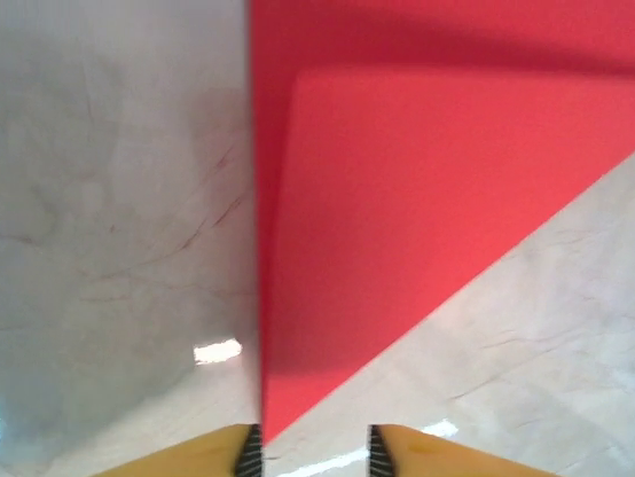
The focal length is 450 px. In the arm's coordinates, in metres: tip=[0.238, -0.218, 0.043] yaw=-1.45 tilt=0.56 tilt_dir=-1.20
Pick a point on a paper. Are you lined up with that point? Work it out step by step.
Paper: pixel (408, 196)
Where the gripper would land: (256, 384)
Gap right in the image ≈ 0.044 m
Gap up in the image ≈ 0.045 m
Image right, in the arm's axes = (cos(yaw), sin(yaw)) = (cos(-1.45), sin(-1.45)) = (0.121, -0.993)
Image up, in the arm's axes = (-sin(yaw), cos(yaw)) = (0.993, 0.121)
Move = gap right · image right + gap up · image up = 0.044 · (0.121, -0.993) + 0.045 · (0.993, 0.121) = (0.050, -0.038) m
Target = tip + move = (0.238, -0.218) + (0.050, -0.038) = (0.288, -0.256) m
Distance to move = √(0.050² + (-0.038)²) = 0.063 m
Lined up (within 0.02 m)? 0.063 ≥ 0.02, so no
